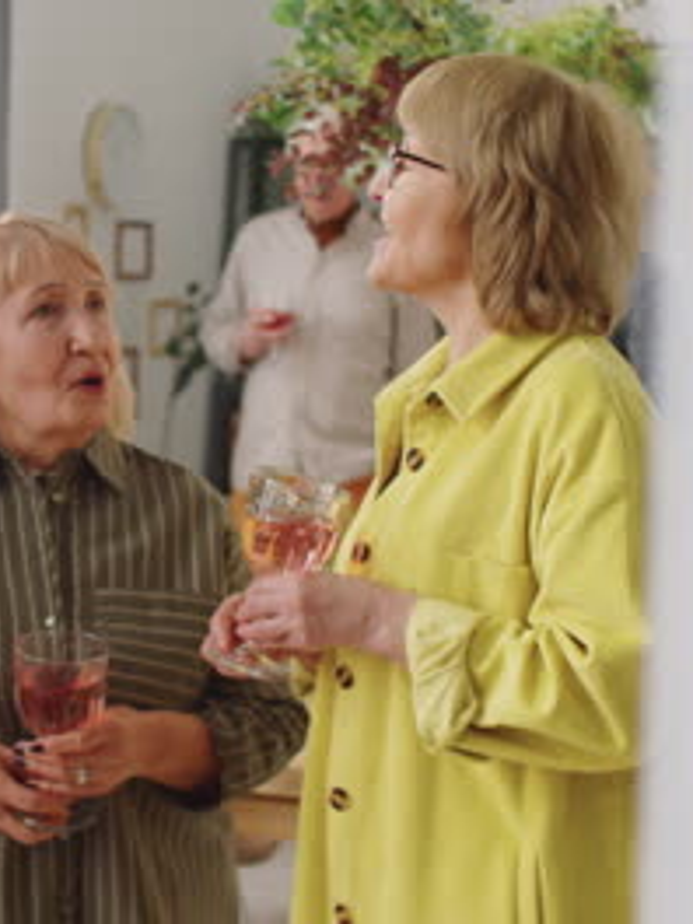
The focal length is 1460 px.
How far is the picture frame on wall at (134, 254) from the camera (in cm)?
552.0
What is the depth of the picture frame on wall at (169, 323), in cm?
565.2
